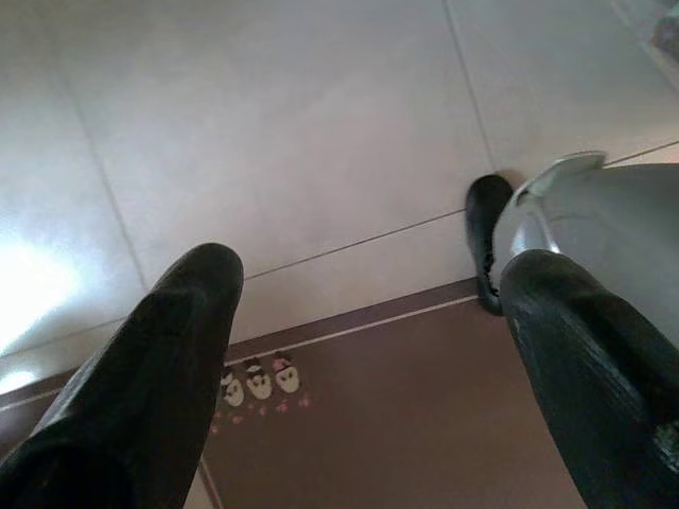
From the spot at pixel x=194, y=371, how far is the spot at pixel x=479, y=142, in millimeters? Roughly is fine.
~558 millimeters
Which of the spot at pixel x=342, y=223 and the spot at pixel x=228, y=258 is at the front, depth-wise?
The spot at pixel x=228, y=258
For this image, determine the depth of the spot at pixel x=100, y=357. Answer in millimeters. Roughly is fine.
~62 millimeters
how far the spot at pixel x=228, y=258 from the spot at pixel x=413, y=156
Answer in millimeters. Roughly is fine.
~512 millimeters
